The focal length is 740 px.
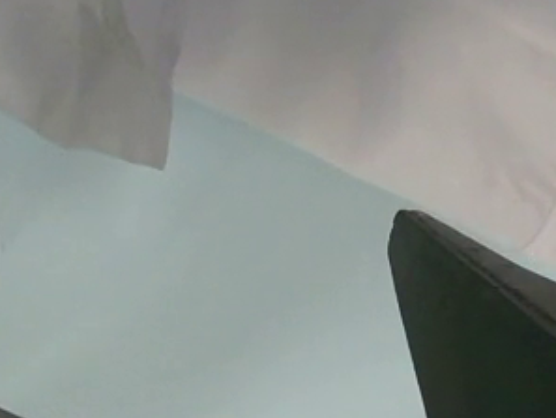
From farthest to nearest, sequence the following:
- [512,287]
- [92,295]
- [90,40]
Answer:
1. [92,295]
2. [90,40]
3. [512,287]

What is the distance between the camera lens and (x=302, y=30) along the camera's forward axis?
0.646ft

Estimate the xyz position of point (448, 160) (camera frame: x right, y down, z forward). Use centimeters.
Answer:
(5.0, -1.5, 22.6)

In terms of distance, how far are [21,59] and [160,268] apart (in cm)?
8.3

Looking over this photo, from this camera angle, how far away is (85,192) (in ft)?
0.717

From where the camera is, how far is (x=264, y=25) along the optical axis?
194 millimetres

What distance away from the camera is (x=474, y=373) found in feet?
0.369

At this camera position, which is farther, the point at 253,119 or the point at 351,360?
the point at 351,360

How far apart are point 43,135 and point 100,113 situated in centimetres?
1.7

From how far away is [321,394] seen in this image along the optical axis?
0.280 metres

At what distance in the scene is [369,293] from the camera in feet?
0.835

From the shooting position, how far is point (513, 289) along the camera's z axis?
0.103m

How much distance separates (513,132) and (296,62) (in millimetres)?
67

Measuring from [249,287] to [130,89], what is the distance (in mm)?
83

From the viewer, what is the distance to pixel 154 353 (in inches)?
10.19

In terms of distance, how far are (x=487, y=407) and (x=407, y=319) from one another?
0.040 meters

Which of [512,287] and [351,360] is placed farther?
[351,360]

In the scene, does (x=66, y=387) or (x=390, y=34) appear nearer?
(x=390, y=34)

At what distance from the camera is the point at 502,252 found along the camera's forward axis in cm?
23.7

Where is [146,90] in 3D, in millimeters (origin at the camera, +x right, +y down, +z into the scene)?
(-36, -32, 197)

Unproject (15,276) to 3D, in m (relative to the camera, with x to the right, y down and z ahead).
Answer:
(-0.085, 0.022, 0.233)

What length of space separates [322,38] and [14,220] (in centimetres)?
10.9

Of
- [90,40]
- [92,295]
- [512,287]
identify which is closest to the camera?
[512,287]
